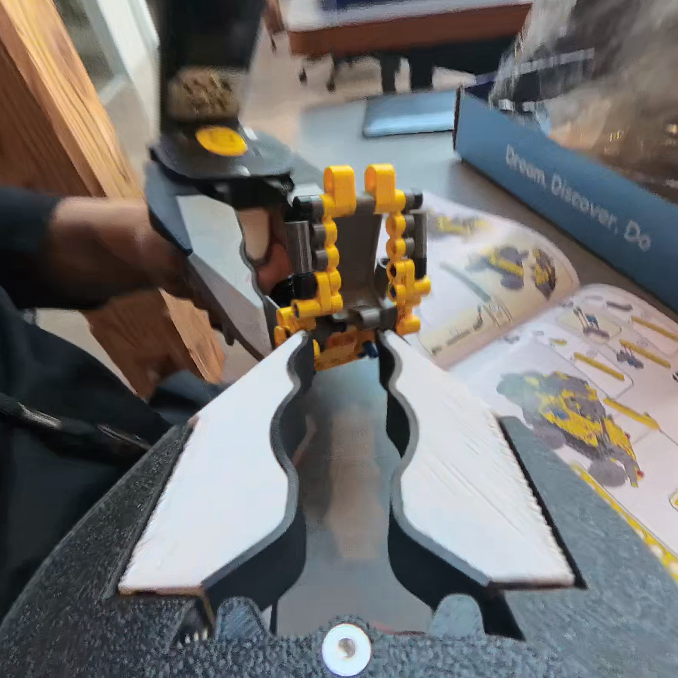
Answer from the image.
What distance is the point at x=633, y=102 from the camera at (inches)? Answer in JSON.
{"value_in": 11.9}
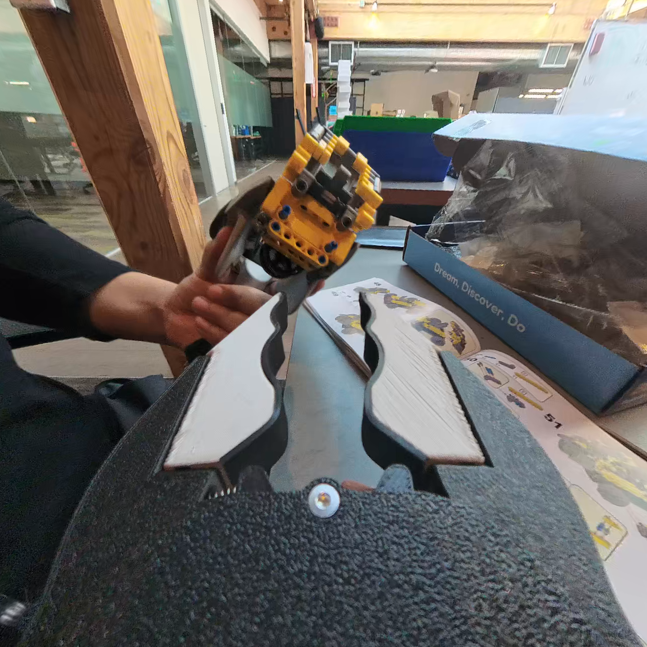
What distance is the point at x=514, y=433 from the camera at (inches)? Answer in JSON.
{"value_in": 2.7}
